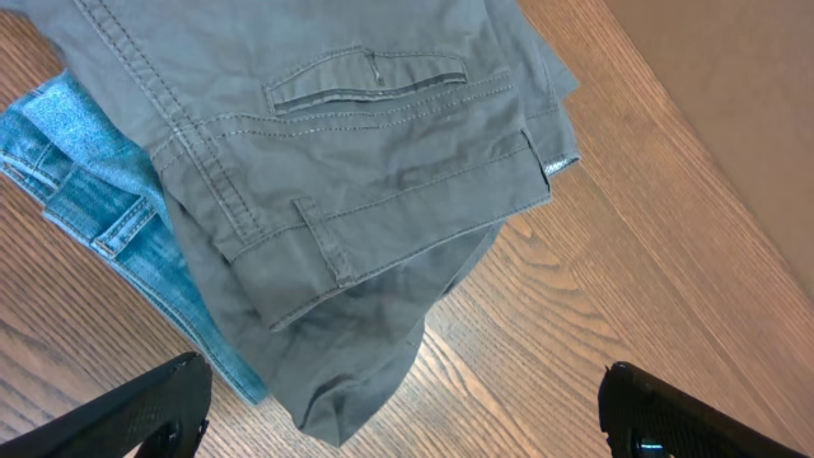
* **fingertip-to-grey cloth seen at (349, 125) lateral offset:** left: 0.031 m
* **gripper-frame up/down to the grey cloth seen at (349, 125):** up: 0.025 m
* **end effector centering move for the denim seen at (78, 166):** left: 0.162 m; up: 0.012 m
* **camera depth of the grey cloth seen at (349, 125):** 0.220 m
